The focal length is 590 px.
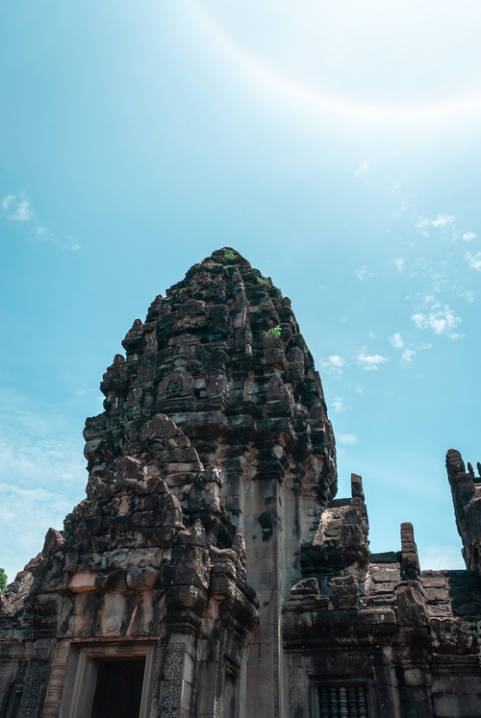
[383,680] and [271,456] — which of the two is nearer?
[383,680]

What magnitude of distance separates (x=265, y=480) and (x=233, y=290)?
23.6 ft

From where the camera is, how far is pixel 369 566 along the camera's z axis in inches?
576

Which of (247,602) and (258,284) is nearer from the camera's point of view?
(247,602)

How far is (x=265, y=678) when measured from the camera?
11507 millimetres

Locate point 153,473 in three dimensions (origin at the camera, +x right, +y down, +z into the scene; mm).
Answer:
(-1793, 2357, 12094)

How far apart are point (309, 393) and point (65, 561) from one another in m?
9.49

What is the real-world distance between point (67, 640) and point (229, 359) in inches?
323

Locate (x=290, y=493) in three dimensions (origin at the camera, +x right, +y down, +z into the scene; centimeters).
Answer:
(124, 337, 1470)

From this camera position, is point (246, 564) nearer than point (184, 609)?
No

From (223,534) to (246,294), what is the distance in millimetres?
9434

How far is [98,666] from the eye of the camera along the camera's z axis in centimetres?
1069

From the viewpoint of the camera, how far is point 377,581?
45.1ft

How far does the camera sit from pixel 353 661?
11824 millimetres

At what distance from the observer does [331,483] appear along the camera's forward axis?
17281 mm

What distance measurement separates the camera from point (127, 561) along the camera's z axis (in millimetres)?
10210

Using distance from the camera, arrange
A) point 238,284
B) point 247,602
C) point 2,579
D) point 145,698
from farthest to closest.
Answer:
point 2,579 > point 238,284 > point 247,602 > point 145,698

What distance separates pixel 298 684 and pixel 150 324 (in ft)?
37.0

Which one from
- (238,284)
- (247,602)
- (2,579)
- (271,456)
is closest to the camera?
(247,602)

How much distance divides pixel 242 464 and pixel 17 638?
6317 mm

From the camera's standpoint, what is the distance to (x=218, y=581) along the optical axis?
10.00 meters

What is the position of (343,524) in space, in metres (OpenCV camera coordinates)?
(2.41, 3.85, 13.70)

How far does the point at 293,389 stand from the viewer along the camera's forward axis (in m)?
17.2
